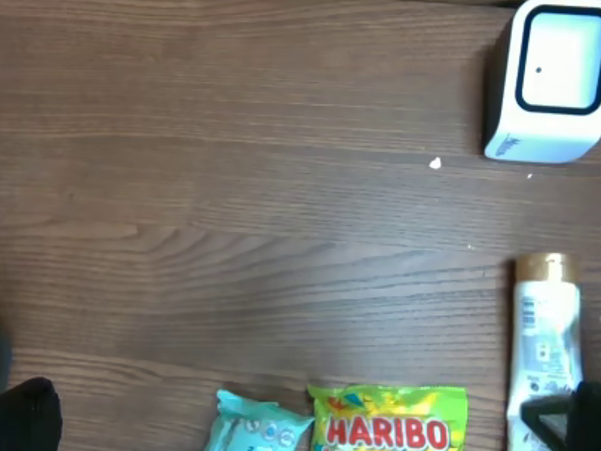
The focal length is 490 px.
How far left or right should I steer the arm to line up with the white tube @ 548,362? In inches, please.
Right by 8 inches.
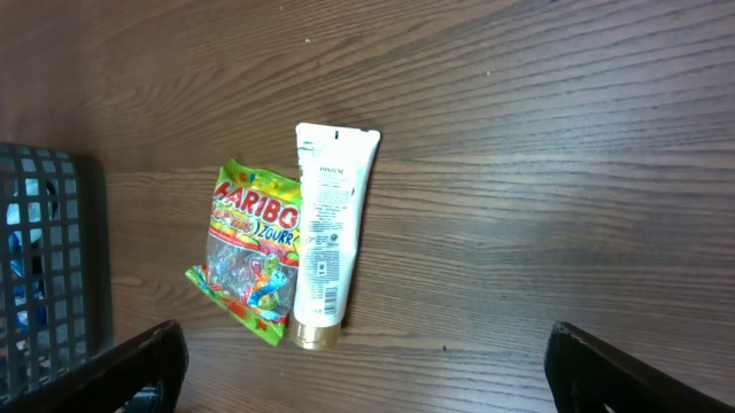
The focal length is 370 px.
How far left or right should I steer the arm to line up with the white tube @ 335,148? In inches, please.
Left by 1 inch.
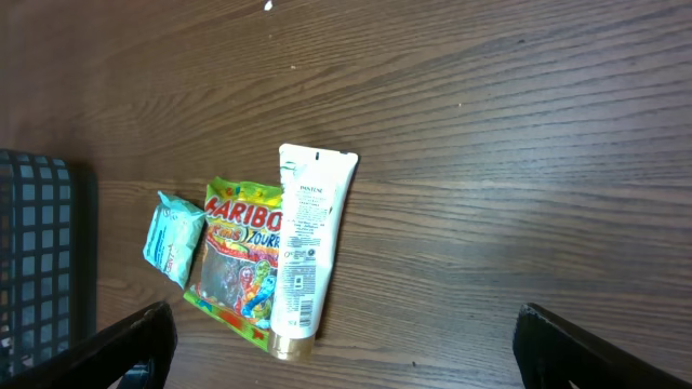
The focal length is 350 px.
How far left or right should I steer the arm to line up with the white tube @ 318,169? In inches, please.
Left by 1 inch.
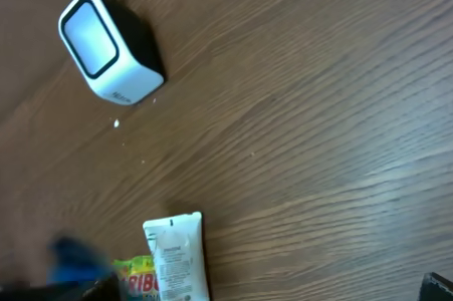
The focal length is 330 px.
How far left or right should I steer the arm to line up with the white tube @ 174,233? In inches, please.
Left by 5 inches.
